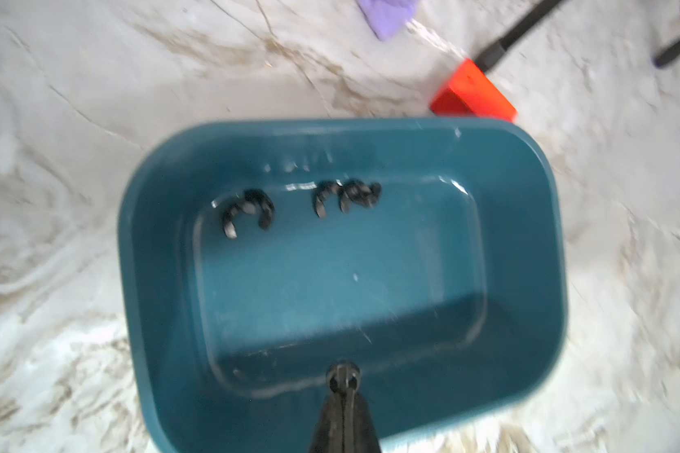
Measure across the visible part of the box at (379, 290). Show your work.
True size ≈ 23.5 cm
Endpoints: (126, 317), (564, 271)
Apparent size = √((564 - 126)² + (317 - 271)²) = 440 px
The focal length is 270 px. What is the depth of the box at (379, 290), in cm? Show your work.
Depth = focal length · true size / apparent size = 270 · 23.5 / 440 = 14.4 cm
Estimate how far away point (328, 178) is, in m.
0.195
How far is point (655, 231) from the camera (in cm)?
28.9
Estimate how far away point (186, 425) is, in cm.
14.1
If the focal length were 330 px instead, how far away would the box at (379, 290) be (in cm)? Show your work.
Depth = focal length · true size / apparent size = 330 · 23.5 / 440 = 17.6 cm
